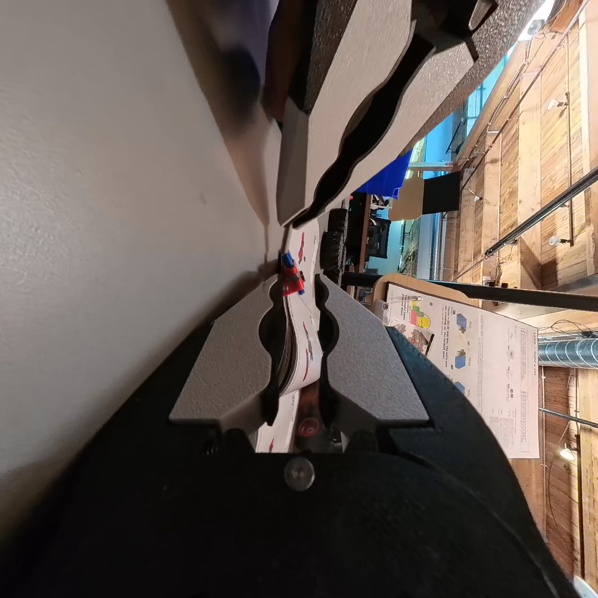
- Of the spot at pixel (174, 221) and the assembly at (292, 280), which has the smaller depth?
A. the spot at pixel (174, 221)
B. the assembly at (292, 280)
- A
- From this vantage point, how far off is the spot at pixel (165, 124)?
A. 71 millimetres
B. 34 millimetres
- A
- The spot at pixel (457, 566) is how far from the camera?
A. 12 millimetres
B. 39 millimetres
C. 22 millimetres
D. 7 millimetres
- B
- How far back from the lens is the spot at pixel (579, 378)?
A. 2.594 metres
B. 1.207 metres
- A
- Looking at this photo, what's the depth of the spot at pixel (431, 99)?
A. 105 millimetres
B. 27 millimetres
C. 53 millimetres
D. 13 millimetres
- A
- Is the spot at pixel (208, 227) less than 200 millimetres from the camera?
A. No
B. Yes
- B
